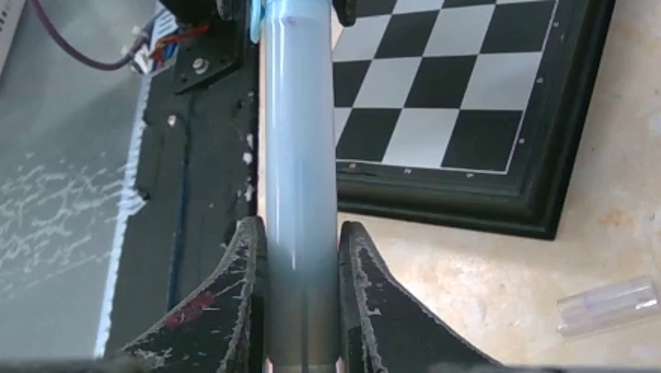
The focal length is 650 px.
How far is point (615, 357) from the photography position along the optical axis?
0.908 feet

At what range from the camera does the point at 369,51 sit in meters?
0.40

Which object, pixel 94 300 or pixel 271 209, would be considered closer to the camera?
pixel 271 209

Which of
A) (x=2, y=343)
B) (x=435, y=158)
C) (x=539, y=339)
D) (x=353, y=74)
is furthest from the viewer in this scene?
(x=2, y=343)

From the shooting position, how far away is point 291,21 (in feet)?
0.43

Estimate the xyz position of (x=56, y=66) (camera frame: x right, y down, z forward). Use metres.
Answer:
(-0.310, -0.135, 0.726)

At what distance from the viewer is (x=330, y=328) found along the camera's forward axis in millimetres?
122

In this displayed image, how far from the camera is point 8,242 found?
0.58 meters

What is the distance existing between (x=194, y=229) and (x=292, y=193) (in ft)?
1.14

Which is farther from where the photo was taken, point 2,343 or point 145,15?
point 145,15

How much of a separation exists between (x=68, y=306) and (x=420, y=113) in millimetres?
307

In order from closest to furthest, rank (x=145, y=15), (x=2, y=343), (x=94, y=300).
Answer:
1. (x=94, y=300)
2. (x=2, y=343)
3. (x=145, y=15)

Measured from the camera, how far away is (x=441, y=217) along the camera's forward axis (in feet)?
1.15

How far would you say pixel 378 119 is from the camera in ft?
1.21

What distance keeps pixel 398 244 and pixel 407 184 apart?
4.6cm

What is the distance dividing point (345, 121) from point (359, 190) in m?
0.05

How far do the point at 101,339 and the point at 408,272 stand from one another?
22.8 cm

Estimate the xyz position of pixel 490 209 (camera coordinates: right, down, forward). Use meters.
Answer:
(0.076, 0.011, 0.313)

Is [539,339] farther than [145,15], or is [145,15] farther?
[145,15]

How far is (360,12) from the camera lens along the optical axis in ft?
1.39

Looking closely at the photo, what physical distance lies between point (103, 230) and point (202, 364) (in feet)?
1.54

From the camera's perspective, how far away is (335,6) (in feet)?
0.49

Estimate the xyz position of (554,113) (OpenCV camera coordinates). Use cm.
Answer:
(10.6, -3.5, 30.7)
